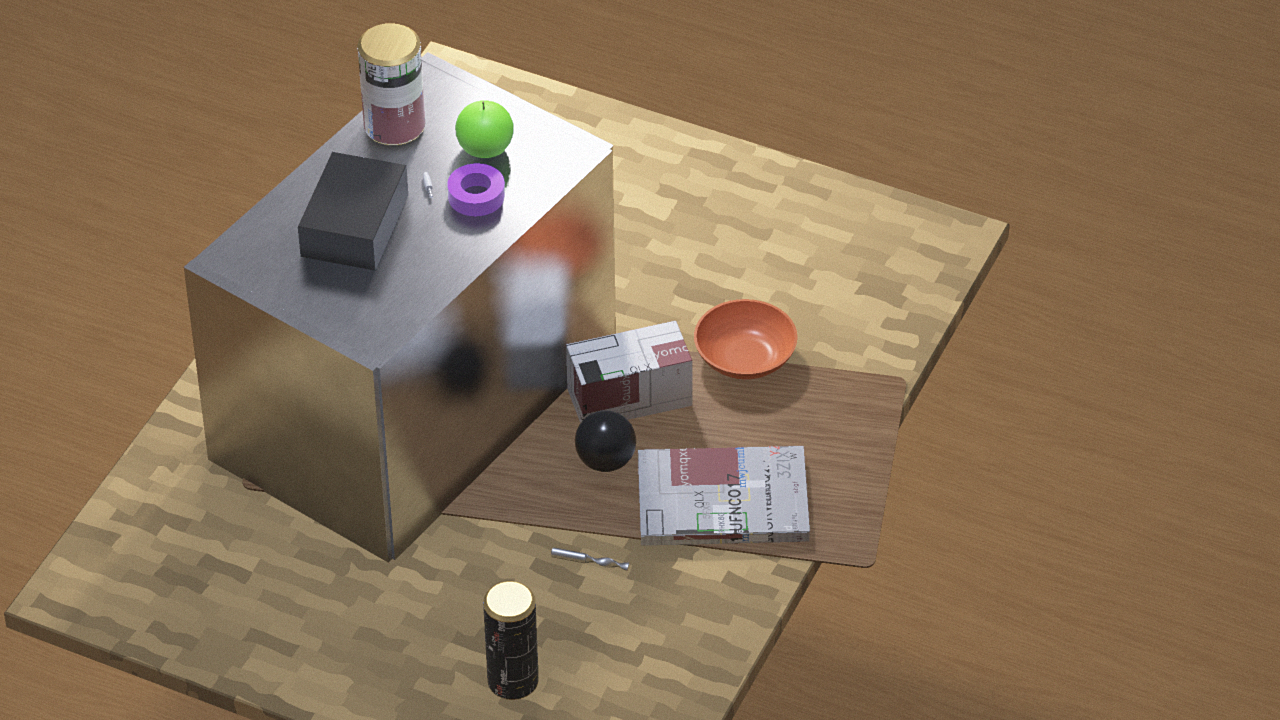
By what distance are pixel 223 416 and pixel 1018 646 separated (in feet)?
4.395

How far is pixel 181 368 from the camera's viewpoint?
5.600m

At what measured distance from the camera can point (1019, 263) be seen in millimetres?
5727

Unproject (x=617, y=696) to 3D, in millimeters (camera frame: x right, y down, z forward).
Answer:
(-23, 347, 4189)

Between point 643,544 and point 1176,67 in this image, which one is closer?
point 643,544

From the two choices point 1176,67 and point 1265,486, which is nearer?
point 1265,486

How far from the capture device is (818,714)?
5.175 metres

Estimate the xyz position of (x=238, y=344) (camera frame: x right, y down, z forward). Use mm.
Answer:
(-418, -16, 4230)

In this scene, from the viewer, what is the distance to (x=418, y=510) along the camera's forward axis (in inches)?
169.80

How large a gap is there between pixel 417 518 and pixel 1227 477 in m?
1.524

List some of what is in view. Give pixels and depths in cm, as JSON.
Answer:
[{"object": "box", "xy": [631, 372], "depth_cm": 440.0}]

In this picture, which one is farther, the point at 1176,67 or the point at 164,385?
the point at 1176,67

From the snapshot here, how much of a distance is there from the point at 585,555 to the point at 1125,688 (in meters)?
1.142

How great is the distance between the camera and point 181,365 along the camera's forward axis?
5.603 m

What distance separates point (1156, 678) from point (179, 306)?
147.2 cm

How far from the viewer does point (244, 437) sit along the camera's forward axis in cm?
434.1

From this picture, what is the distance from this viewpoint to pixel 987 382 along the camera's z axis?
5570 mm

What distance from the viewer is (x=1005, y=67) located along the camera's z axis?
236.52 inches
